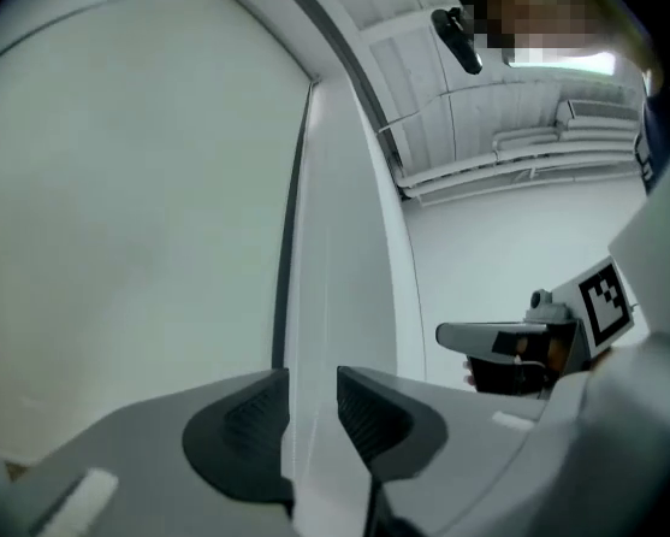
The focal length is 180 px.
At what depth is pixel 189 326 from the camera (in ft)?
0.676

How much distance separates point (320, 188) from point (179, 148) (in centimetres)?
32.5

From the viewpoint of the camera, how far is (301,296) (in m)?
0.369

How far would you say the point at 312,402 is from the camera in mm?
278

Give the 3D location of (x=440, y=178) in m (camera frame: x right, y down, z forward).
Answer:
(1.067, -0.898, 1.625)

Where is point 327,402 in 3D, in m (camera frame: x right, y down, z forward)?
(-0.008, 0.230, 0.265)

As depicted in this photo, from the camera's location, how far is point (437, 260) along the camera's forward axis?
1660 mm

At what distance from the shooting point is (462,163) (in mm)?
1398

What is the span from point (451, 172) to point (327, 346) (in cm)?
193.0

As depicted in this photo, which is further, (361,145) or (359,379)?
(361,145)

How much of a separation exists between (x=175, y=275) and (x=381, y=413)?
0.940 feet

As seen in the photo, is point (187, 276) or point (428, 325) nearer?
point (187, 276)

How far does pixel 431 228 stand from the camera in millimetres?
1798

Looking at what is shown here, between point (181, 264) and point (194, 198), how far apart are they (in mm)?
115

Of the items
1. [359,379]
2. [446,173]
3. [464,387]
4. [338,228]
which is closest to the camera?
[359,379]

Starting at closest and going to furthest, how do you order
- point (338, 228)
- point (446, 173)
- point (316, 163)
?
point (338, 228), point (316, 163), point (446, 173)

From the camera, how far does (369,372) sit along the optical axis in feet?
0.325

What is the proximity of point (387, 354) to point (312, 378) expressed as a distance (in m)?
0.147

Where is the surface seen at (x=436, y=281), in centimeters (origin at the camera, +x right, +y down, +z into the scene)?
(94.1, 10.8, 159.8)

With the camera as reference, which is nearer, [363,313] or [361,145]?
[363,313]

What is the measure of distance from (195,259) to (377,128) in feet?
5.584

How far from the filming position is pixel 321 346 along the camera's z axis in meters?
0.310

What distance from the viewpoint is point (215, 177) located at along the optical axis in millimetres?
278
